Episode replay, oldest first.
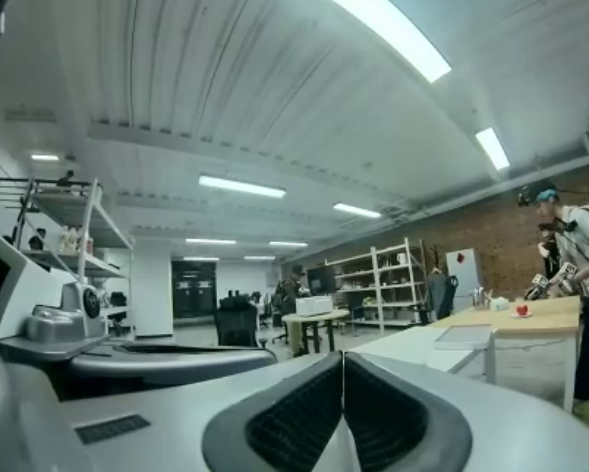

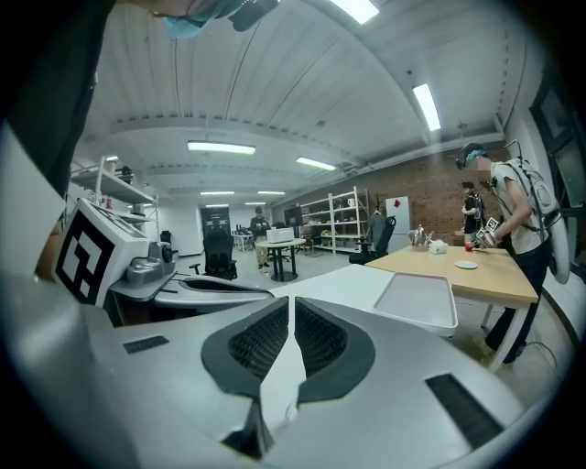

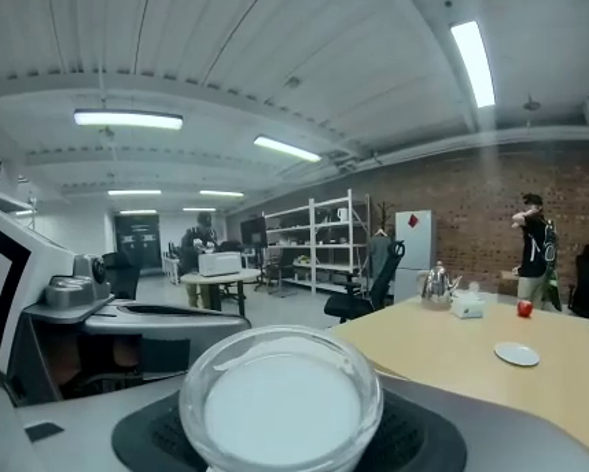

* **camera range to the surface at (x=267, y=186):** 578 centimetres
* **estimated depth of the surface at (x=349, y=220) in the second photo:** 406 centimetres
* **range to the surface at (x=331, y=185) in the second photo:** 492 centimetres
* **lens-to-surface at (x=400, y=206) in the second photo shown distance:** 259 centimetres
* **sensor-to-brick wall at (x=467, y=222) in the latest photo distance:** 264 centimetres
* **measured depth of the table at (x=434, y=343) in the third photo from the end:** 84 centimetres
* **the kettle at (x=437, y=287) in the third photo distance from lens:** 91 centimetres
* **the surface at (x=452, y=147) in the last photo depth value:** 262 centimetres
